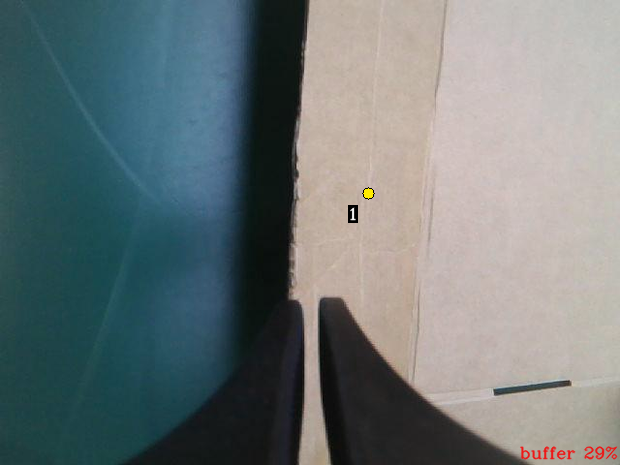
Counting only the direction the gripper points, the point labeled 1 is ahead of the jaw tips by 117 mm.
